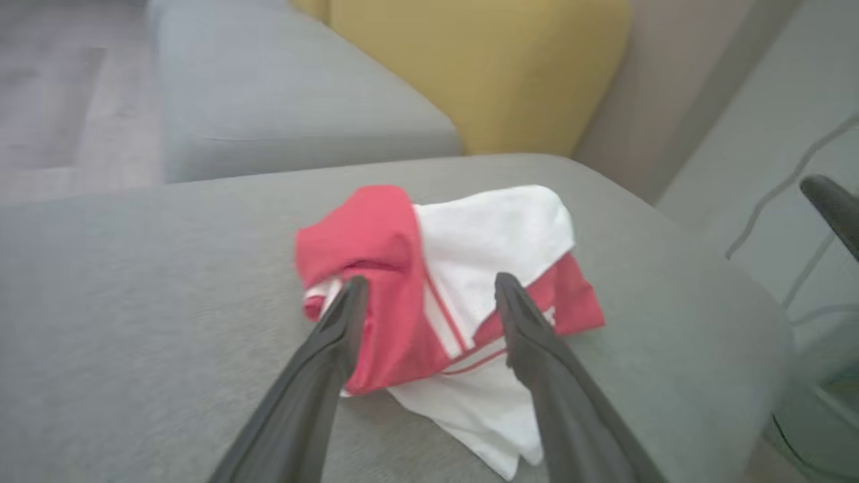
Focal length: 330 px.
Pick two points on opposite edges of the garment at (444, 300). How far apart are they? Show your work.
Real span ≈ 14.7 cm
Edge pixels: (393, 395), (504, 189)
Apparent span = √((504 - 393)² + (395 - 189)²) = 234 px
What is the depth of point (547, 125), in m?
0.75
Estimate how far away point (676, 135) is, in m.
0.73
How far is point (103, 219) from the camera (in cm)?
27.1
